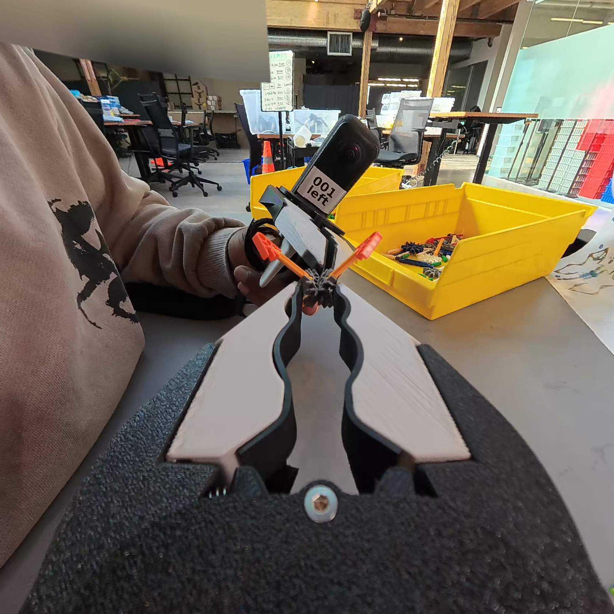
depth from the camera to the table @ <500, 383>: 25.4 cm
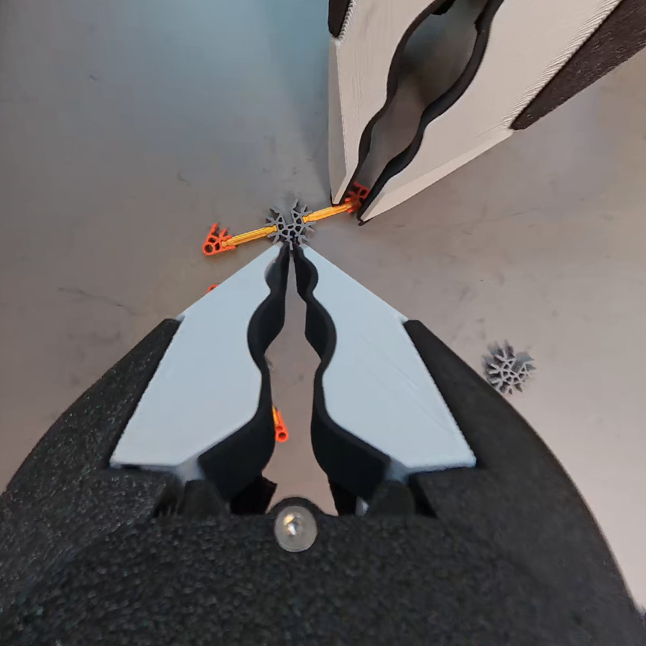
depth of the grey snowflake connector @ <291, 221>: 16.7 cm
